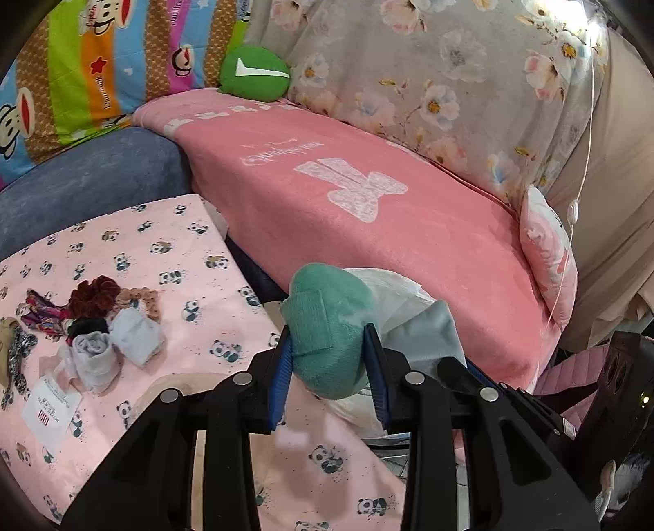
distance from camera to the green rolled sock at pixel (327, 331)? approximately 4.5 in
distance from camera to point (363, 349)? approximately 4.4 in
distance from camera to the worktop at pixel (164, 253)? approximately 13.0 in
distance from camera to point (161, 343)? approximately 9.5 in
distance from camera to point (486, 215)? approximately 27.6 in
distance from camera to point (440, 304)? approximately 7.3 in
